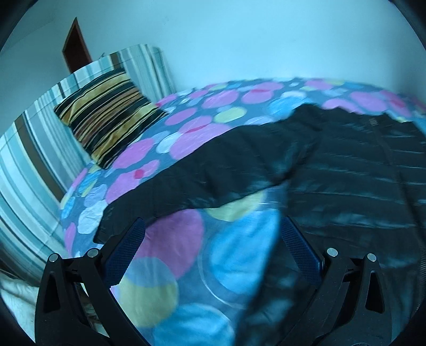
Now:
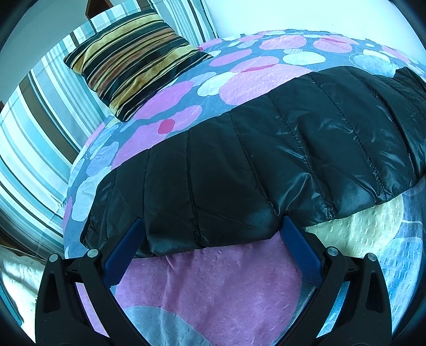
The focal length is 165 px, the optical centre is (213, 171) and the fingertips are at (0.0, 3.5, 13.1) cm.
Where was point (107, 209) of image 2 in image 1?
[112, 221]
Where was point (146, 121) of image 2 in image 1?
[123, 170]
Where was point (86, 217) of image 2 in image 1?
[94, 229]
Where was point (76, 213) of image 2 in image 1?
[82, 229]
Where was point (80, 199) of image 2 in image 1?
[84, 221]
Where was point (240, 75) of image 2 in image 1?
[184, 136]
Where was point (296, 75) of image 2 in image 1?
[217, 133]
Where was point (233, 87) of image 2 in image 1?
[178, 146]
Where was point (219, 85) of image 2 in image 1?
[170, 144]
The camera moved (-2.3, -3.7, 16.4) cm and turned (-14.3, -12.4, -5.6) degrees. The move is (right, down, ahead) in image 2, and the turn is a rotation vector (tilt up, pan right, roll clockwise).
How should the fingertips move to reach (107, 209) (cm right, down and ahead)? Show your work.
Same point in image 1: (112, 221)
Lens distortion: too large to triangulate
Depth by eye ≈ 14.2 cm
Right of the camera ≈ -11.1 cm
Down from the camera ≈ 3.9 cm
Offset = (right, down, depth) − fingertips = (-11.1, 3.9, 14.2) − (0.0, 3.5, 13.1) = (-11.1, 0.4, 1.1) cm
Would the fingertips close on that exact spot? no
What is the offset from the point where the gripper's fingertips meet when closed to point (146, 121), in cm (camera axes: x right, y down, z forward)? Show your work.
Same point in image 1: (123, 170)
Lens distortion: too large to triangulate
Depth by eye ≈ 30.3 cm
Right of the camera ≈ -13.7 cm
Down from the camera ≈ -10.2 cm
Offset = (right, down, depth) − fingertips = (-13.7, -10.2, 30.3) − (0.0, 3.5, 13.1) = (-13.7, -13.7, 17.2) cm
Would the fingertips close on that exact spot? no
